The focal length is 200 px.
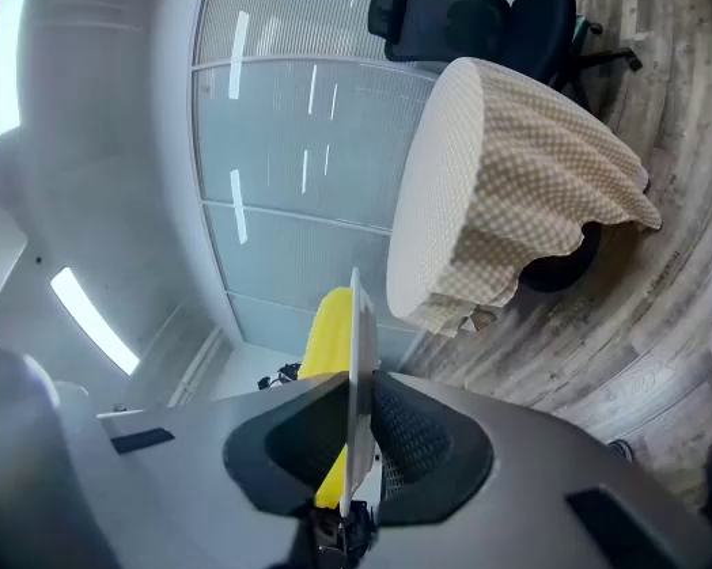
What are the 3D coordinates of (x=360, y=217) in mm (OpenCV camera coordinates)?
(33, -478, 1426)

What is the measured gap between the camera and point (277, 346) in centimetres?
275.2

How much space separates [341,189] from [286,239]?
632mm

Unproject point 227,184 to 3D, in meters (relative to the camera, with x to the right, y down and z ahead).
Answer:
(-0.998, -0.762, 1.338)

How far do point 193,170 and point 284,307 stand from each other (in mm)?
1554

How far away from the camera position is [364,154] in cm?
113.4

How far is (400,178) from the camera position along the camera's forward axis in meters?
1.21

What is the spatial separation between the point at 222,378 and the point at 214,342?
0.52 m

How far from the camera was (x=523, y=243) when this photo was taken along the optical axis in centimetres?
32.1

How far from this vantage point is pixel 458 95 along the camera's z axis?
1.205 ft

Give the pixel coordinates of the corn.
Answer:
(325, 349)

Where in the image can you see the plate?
(356, 375)

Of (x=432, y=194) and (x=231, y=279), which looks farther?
(x=231, y=279)

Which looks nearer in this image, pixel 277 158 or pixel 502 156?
pixel 502 156

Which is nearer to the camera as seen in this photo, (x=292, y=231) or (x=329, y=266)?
(x=292, y=231)

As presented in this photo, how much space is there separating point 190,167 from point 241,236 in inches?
28.40

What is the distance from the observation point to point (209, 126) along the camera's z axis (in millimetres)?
1054

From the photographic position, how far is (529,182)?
0.27 metres

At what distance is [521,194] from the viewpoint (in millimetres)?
282
